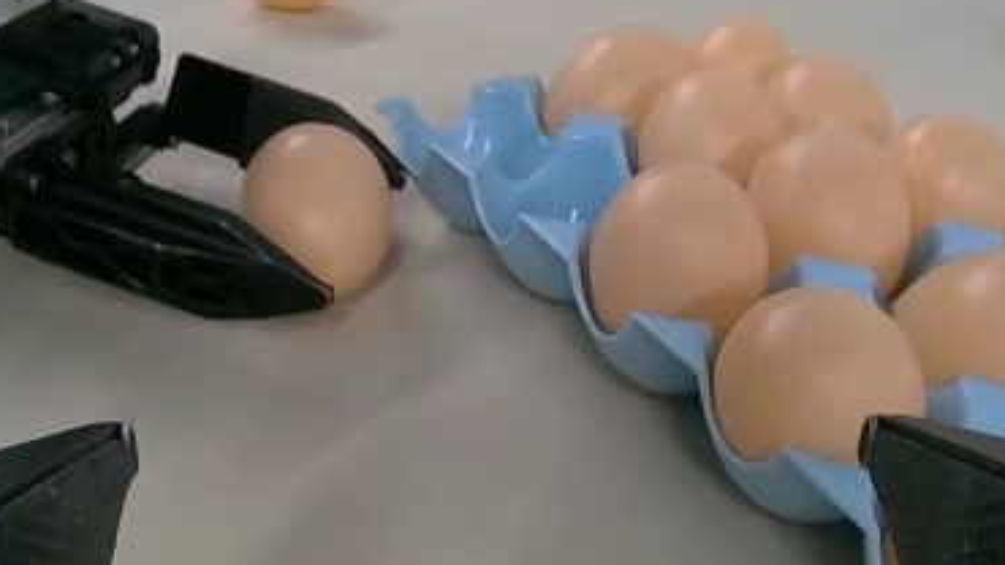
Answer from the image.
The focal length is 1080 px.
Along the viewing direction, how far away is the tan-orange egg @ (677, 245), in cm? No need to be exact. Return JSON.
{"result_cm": 24}
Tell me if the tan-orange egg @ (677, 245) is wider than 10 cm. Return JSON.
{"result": false}
